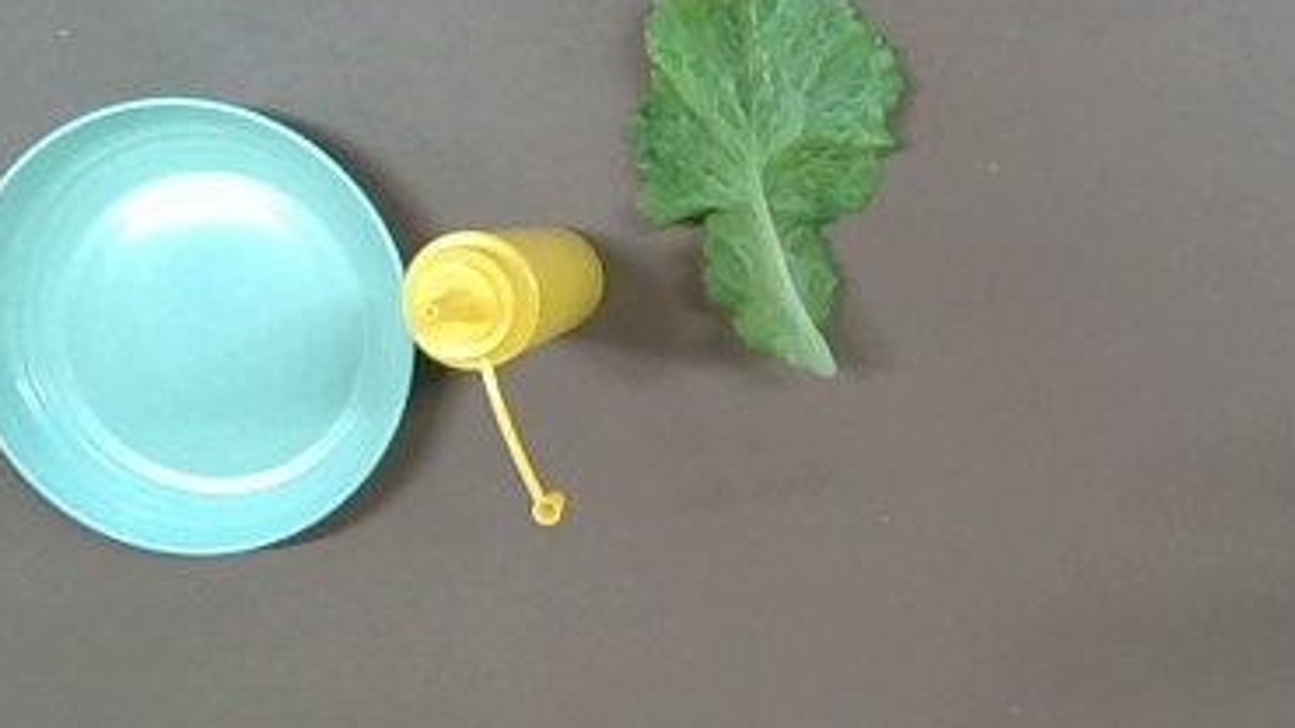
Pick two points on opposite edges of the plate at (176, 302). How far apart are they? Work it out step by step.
Real size ~ 19.7 cm
Edge pixels: (152, 99), (213, 550)
Size in pixels = sqrt((213 - 152)**2 + (550 - 99)**2) = 455 px
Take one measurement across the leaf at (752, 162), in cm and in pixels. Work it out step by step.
Real size ~ 10.7 cm
Edge pixels: (632, 131), (868, 193)
Size in pixels = sqrt((868 - 632)**2 + (193 - 131)**2) = 244 px
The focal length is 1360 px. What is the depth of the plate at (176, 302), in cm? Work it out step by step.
Depth = focal length * real size / size in pixels = 1360 * 19.7 / 455 = 58.9 cm
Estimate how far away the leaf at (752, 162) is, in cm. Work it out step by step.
Depth = focal length * real size / size in pixels = 1360 * 10.7 / 244 = 59.6 cm
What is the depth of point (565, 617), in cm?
62.3
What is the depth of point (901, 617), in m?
0.62
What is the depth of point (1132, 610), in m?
0.62
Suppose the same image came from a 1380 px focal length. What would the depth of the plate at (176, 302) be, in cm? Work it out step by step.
Depth = focal length * real size / size in pixels = 1380 * 19.7 / 455 = 59.7 cm
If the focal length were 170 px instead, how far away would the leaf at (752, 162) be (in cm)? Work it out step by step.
Depth = focal length * real size / size in pixels = 170 * 10.7 / 244 = 7.5 cm
